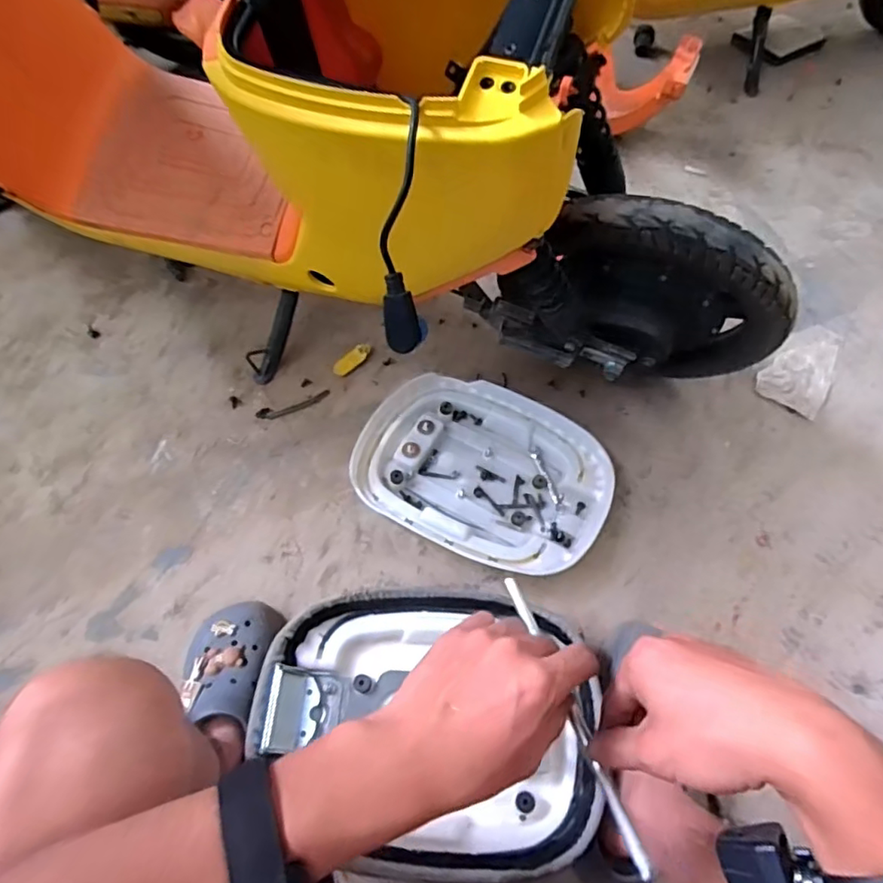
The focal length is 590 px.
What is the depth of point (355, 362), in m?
0.991
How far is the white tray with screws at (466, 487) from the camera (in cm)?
85.9
